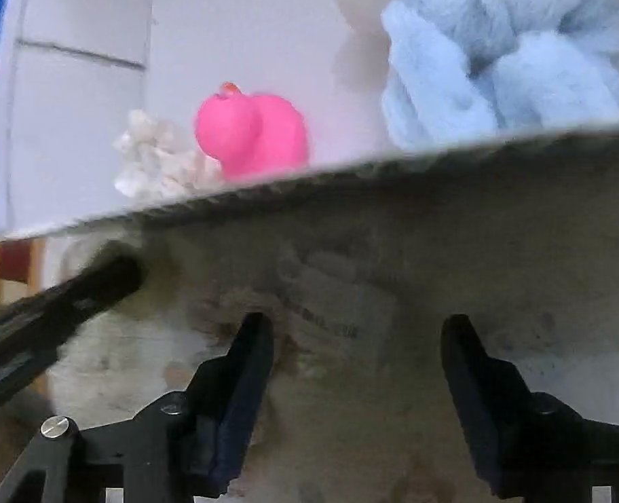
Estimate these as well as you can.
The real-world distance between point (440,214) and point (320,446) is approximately 4 inches.
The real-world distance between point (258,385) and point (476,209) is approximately 3 inches.
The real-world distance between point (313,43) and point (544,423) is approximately 7 inches.
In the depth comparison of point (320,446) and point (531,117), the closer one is point (531,117).
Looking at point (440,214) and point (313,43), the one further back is point (313,43).
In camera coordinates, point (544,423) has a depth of 3 inches.
